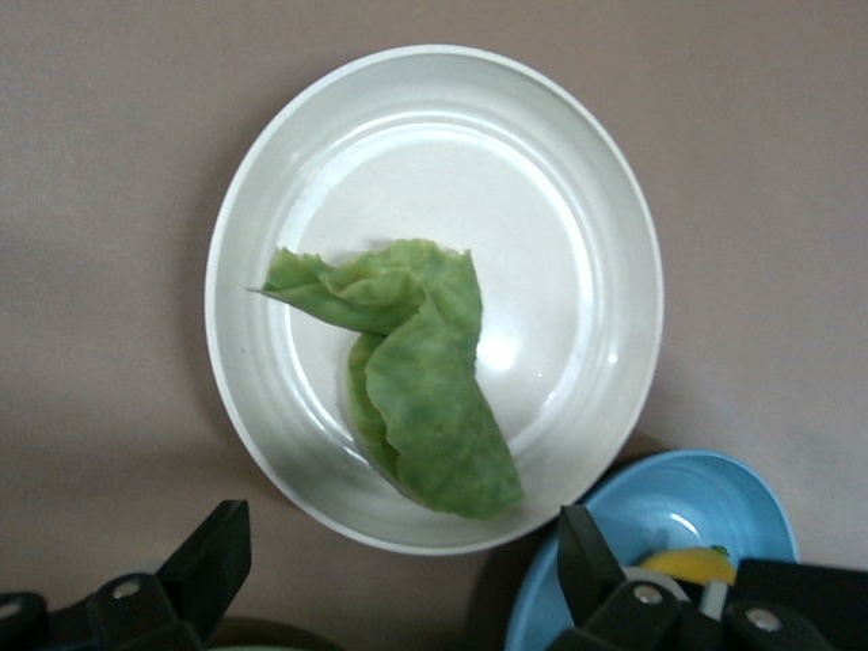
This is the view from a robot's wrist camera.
Would someone who claims the blue plate @ (705, 495) lies left of the image centre be mistaken?

yes

Facing the lens head-on, would the blue plate @ (705, 495) be off to your right or left?

left

